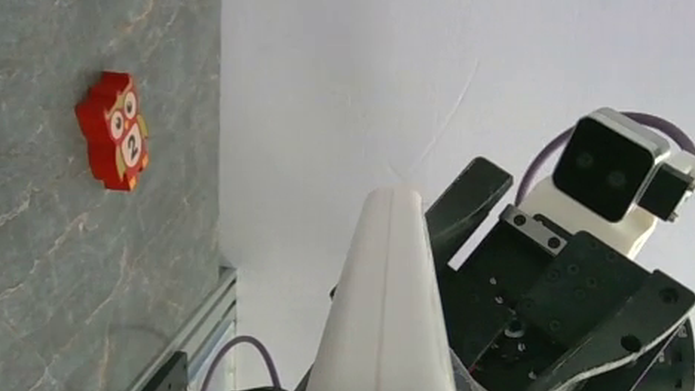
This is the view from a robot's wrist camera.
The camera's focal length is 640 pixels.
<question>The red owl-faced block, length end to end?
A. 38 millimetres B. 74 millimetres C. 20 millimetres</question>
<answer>B. 74 millimetres</answer>
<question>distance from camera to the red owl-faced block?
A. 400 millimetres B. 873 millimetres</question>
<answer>A. 400 millimetres</answer>
